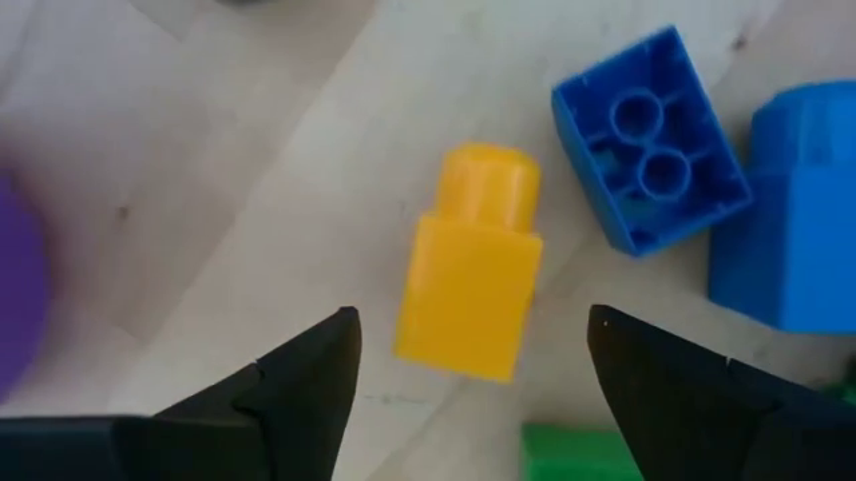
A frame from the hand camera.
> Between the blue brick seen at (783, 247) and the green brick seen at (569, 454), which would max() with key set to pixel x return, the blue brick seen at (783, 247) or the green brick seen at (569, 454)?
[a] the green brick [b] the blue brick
b
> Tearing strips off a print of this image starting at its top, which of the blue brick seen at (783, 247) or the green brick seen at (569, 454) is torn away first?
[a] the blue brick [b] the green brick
a
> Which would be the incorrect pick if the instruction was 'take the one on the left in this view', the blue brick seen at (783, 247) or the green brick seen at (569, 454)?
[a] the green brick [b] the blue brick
b
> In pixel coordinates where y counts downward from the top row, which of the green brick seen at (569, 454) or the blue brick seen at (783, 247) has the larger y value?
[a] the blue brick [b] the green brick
b
